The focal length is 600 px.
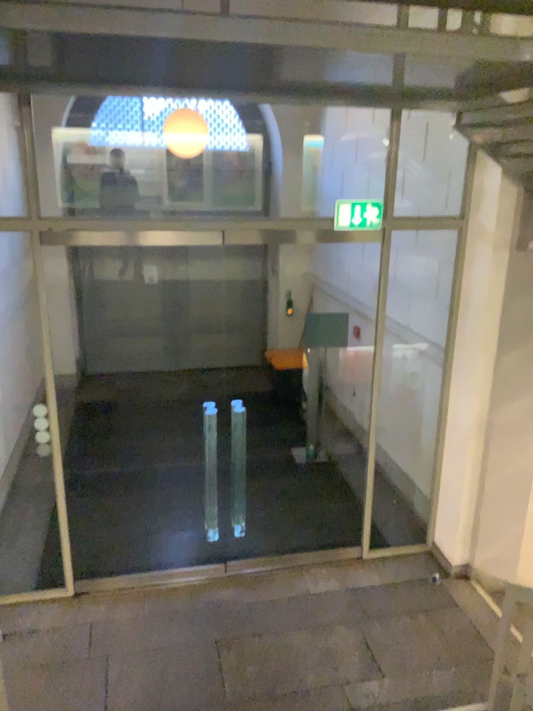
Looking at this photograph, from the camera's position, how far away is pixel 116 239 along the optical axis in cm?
423

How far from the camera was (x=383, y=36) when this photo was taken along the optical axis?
2.39 m

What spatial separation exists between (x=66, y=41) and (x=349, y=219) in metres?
2.59

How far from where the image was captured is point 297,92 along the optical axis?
120 inches

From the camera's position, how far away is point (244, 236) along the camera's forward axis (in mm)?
4480

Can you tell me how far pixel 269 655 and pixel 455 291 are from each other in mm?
3063

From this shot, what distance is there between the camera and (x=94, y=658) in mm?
4191

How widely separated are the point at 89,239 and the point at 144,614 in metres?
2.88

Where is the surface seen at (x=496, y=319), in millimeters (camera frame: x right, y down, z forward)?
(1743, -213, 4480)

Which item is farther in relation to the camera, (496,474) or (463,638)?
(496,474)

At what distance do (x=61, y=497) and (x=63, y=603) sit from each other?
868 millimetres

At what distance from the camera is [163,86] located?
2.96 meters

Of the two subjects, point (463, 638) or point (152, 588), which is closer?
point (463, 638)

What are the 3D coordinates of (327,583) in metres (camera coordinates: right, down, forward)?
(0.52, 1.97, 4.97)

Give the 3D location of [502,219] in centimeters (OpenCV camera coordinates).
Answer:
(171, -92, 428)

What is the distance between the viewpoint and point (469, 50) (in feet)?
7.97

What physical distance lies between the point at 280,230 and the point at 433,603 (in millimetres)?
3193

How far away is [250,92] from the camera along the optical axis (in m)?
3.09

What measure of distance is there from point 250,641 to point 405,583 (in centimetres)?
143

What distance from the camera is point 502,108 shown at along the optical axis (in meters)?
3.34
